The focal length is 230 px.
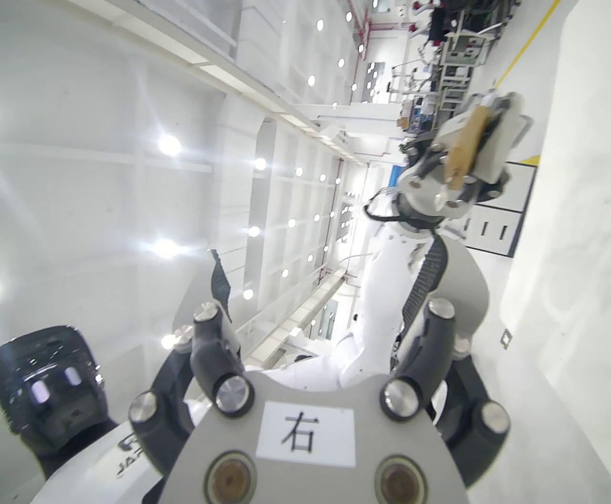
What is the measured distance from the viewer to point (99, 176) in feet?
8.060

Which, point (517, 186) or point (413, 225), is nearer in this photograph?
point (413, 225)

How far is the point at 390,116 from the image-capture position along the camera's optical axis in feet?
16.201

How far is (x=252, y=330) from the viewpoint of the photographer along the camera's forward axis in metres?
5.162

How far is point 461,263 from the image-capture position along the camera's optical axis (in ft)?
0.306

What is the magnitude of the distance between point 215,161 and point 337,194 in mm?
4139

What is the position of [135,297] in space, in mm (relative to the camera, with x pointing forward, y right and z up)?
(3062, -2494, -805)

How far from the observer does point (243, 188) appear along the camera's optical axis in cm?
416.2

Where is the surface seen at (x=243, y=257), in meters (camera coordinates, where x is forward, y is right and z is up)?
(4.539, -1.361, -0.343)

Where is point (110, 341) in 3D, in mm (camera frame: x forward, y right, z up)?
(2850, -2738, -1361)

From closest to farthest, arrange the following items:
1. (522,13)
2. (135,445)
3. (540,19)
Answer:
(135,445)
(540,19)
(522,13)

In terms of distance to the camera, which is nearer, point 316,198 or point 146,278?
point 146,278

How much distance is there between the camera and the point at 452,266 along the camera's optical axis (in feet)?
0.305

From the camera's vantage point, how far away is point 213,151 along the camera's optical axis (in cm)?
365.5

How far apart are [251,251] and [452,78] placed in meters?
5.229

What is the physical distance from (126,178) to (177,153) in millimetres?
781

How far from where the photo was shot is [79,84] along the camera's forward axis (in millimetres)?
2084

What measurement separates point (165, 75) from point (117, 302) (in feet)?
10.049

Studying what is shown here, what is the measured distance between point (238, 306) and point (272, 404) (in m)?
5.064

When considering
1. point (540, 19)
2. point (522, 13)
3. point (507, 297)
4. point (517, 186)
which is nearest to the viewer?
point (507, 297)

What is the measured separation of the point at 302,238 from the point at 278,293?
159.1 centimetres

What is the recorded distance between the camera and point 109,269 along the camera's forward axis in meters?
2.721

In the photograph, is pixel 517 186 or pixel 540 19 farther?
pixel 540 19
